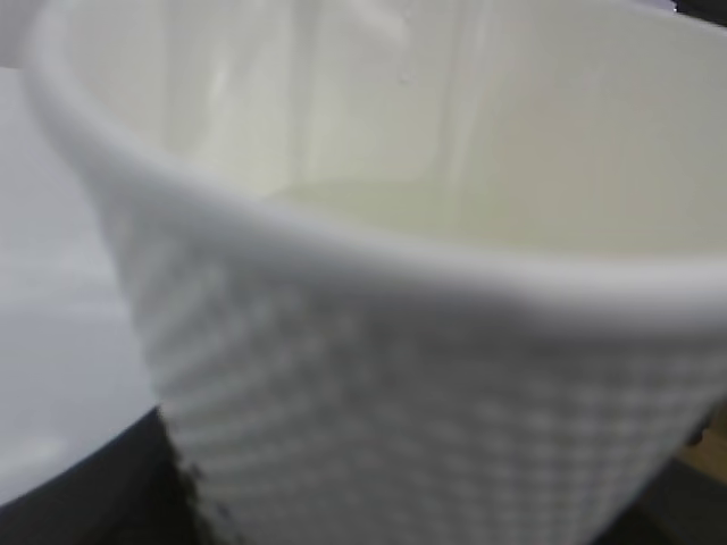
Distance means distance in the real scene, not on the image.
Input: Pixel [3, 460] and pixel [51, 182]: distance?
Output: 17.8 centimetres
Input: Pixel [24, 461] and pixel [160, 486]: distance?
Output: 14.6 centimetres
Input: Pixel [212, 521] and pixel [61, 404]: distance?
Output: 15.5 centimetres
Input: Camera-to-pixel [212, 521] range?
Output: 8.5 centimetres
Input: Pixel [160, 486] — depth?
Output: 7.6 centimetres
